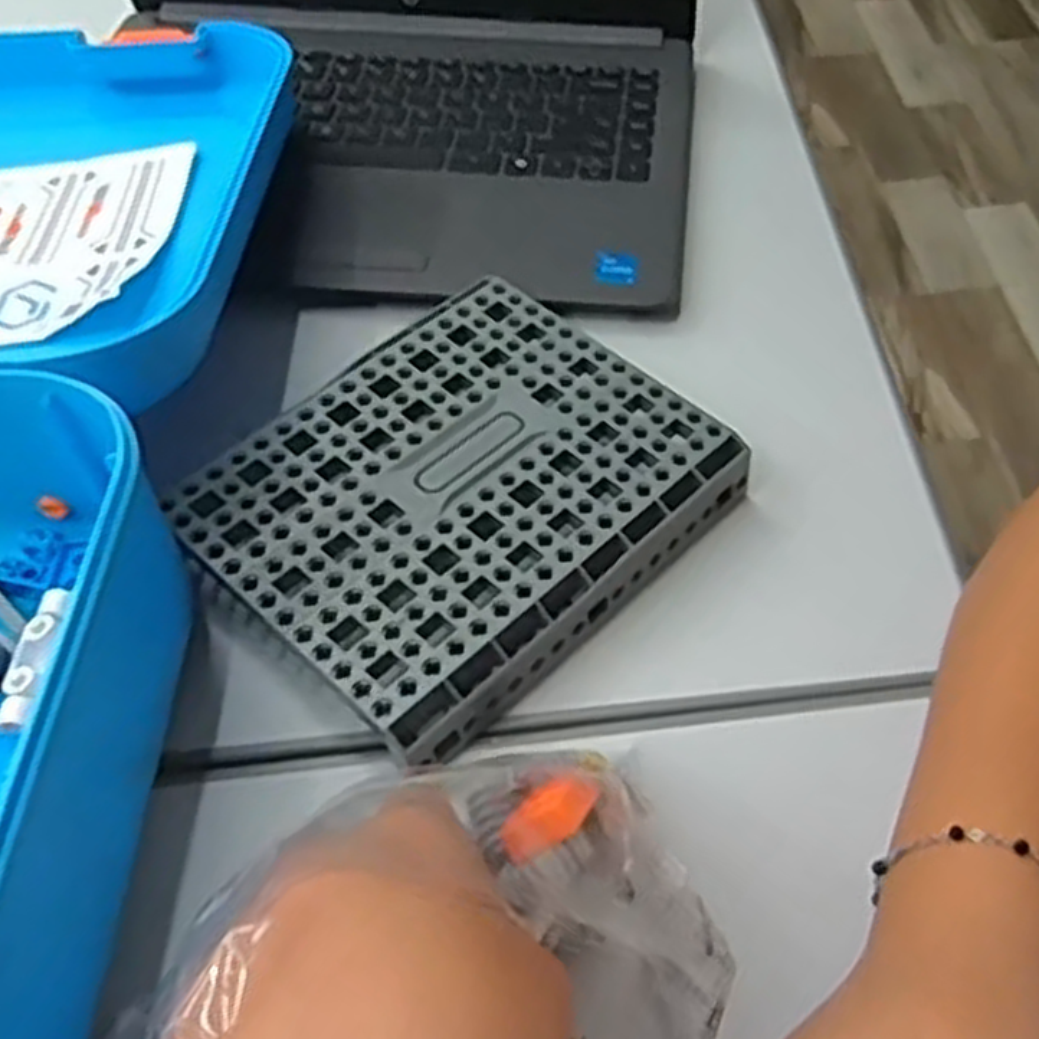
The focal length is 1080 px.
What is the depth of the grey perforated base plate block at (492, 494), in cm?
40.8
